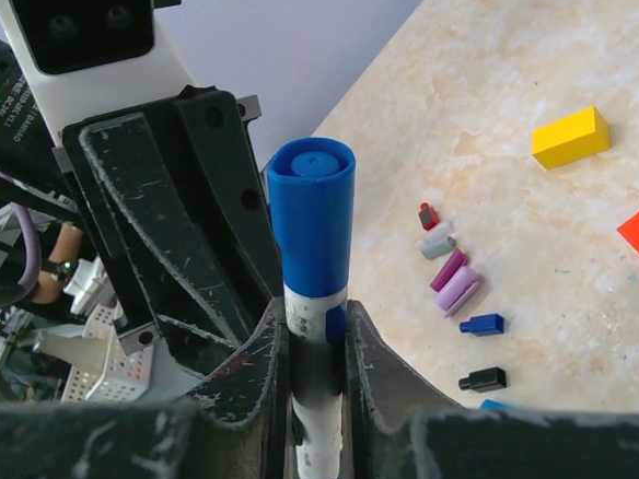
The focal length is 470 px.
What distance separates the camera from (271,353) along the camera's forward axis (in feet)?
0.320

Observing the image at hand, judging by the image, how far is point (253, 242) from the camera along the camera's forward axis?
16.8 cm

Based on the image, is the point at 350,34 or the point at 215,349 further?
the point at 350,34

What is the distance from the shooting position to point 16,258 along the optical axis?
86.8 centimetres

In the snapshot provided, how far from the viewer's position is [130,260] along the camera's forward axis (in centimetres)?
17.7

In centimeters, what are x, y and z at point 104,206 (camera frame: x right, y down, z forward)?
(-7.7, -1.2, 17.1)

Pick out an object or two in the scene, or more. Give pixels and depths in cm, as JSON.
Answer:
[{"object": "yellow block", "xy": [571, 137], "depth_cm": 34.9}, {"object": "blue cap", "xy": [311, 212], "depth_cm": 8.7}]

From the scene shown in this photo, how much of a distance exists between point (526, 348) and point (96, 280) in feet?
4.370

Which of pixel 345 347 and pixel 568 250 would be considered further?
pixel 568 250

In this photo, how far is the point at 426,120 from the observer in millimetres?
553

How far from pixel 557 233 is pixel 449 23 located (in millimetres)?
382

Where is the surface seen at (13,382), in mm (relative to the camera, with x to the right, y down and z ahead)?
(-1999, 936, 3131)

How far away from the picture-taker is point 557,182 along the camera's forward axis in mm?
371

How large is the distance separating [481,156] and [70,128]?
37.9 centimetres

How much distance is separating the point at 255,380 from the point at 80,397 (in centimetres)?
99.0

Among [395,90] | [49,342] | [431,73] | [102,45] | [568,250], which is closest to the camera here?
[102,45]

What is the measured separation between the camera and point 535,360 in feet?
1.050

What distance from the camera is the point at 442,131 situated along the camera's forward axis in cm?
51.8
